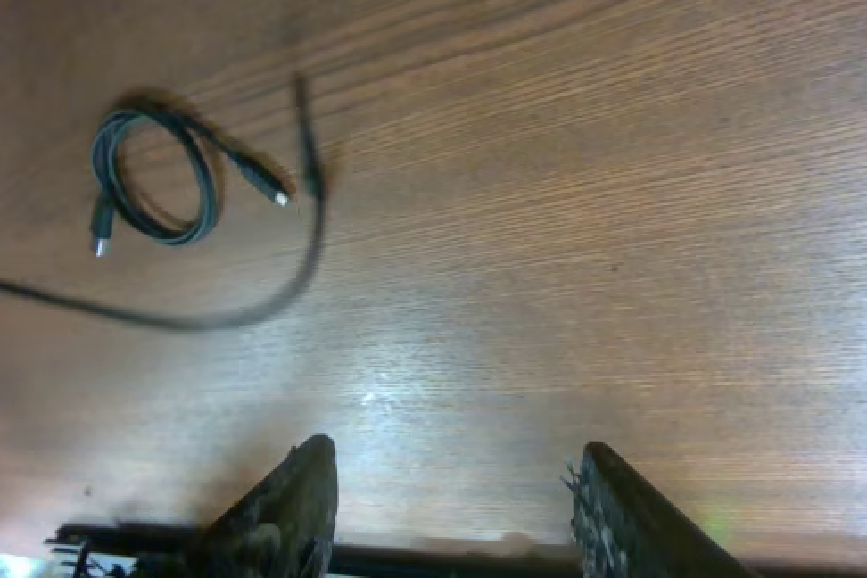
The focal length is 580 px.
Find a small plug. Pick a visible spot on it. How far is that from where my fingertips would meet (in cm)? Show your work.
Where the fingertips would meet: pixel (461, 469), depth ≈ 9.5 cm
Small plug: pixel (255, 173), depth ≈ 31.9 cm
Ahead = object depth - fingertip depth = 31.9 - 9.5 = 22.4 cm
Right of the fingertips ≈ -11.4 cm
Down from the fingertips ≈ -8.0 cm
Total distance = √(ahead² + right² + down²) = √(22.4² + (-11.4)² + (-8.0)²) = 26.4 cm
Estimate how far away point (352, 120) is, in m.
0.291
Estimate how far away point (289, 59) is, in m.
0.288
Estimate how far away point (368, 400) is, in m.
0.375
